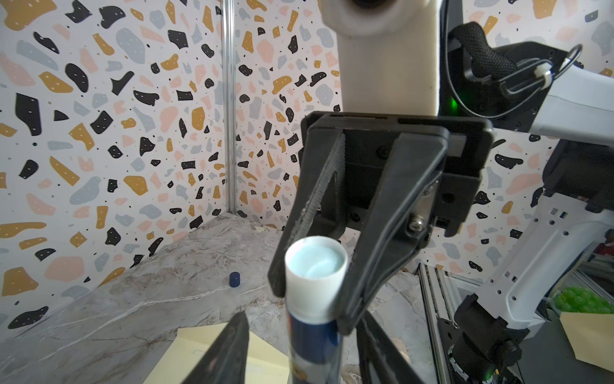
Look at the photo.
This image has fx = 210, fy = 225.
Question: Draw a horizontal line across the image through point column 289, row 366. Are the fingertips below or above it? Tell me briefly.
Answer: In the image, the fingertips are above point column 289, row 366.

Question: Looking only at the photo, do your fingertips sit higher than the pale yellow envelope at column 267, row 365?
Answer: Yes.

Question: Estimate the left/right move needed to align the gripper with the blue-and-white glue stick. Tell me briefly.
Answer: 0.6cm right or so.

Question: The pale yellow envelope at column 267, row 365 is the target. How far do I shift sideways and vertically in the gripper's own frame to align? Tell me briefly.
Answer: It's 6.0cm left and 32.5cm down.

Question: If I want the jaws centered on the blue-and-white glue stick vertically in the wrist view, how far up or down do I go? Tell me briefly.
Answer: Move 3.4cm up.

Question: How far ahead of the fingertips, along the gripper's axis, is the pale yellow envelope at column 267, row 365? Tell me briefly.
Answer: Around 15.9cm to go.

